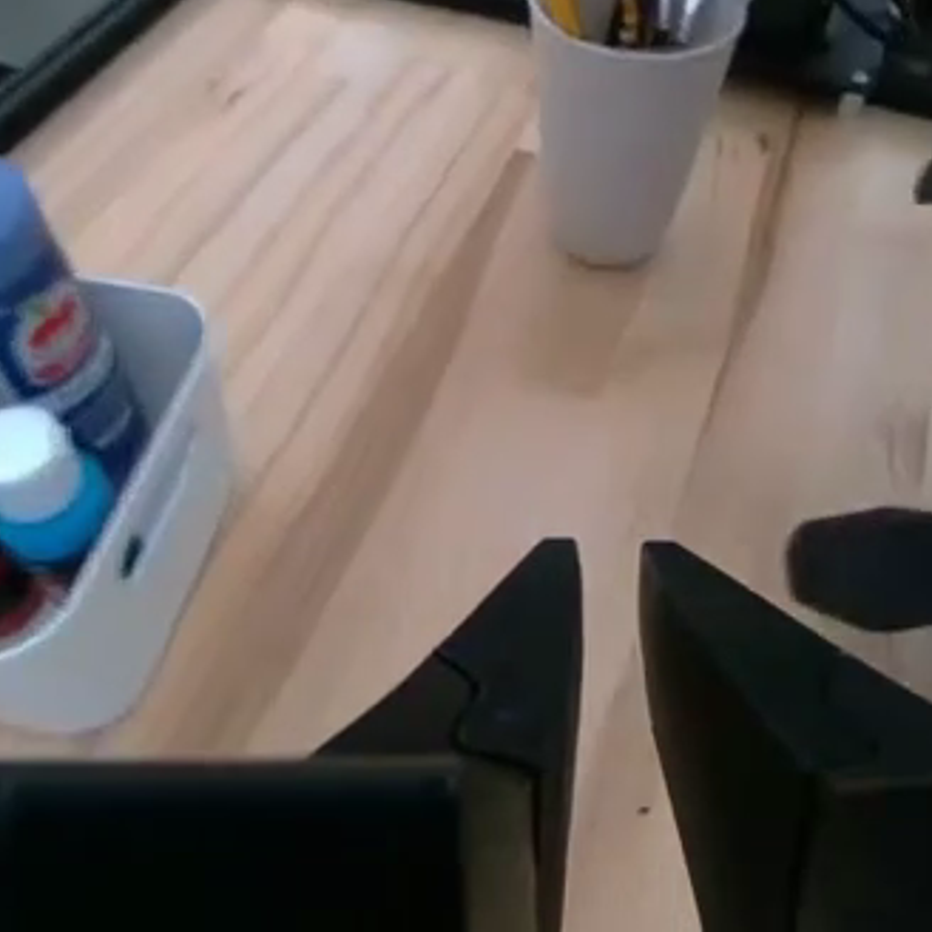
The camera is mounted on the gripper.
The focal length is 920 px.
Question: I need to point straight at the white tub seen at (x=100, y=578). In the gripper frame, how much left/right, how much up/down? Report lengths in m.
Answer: 0.132 m left / 0.073 m down.

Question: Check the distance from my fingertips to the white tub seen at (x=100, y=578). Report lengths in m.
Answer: 0.201 m.

